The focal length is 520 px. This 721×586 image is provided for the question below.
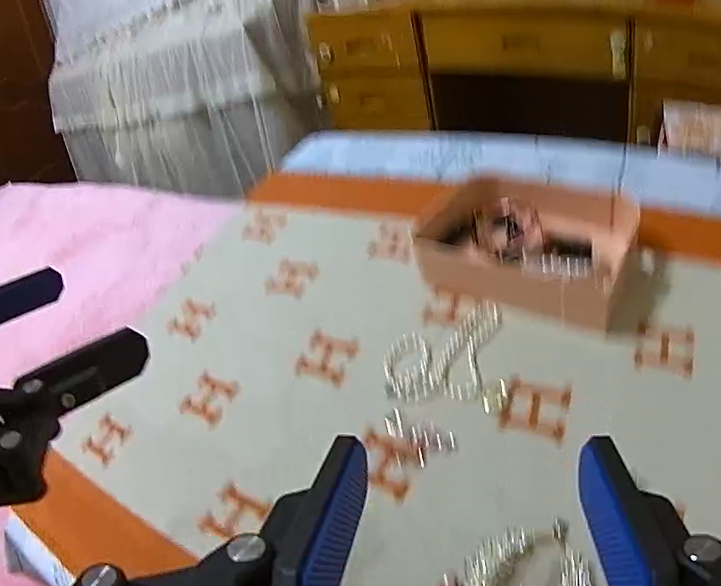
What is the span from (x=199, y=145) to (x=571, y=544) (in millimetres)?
1668

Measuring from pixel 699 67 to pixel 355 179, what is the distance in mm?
775

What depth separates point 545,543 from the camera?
26.4 centimetres

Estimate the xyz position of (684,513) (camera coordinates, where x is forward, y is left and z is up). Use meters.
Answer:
(0.245, -0.188, -0.134)

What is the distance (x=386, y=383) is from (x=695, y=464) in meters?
0.23

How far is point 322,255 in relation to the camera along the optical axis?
531 millimetres

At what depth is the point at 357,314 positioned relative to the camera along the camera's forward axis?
1.482 ft

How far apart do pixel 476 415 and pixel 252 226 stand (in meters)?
0.38

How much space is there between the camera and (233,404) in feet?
1.36

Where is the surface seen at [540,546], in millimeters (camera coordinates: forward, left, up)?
(264, -99, -149)

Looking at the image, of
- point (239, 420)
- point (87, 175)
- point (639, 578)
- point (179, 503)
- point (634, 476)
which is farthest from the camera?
point (87, 175)

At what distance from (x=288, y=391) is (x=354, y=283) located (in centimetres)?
12.7

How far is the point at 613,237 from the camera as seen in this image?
43.4 cm

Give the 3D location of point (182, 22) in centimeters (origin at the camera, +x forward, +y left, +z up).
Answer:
(142.8, 60.6, 84.2)

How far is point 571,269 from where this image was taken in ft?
1.32

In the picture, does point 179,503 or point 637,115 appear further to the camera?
point 637,115

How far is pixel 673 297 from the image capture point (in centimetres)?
36.7

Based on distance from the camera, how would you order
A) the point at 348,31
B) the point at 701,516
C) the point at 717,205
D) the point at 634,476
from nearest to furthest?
1. the point at 701,516
2. the point at 634,476
3. the point at 717,205
4. the point at 348,31

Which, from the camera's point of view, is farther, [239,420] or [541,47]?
[541,47]

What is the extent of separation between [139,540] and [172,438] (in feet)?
0.30

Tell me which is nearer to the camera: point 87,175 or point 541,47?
point 541,47

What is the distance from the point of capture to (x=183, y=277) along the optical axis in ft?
1.88

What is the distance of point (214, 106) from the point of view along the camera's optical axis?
4.939 ft
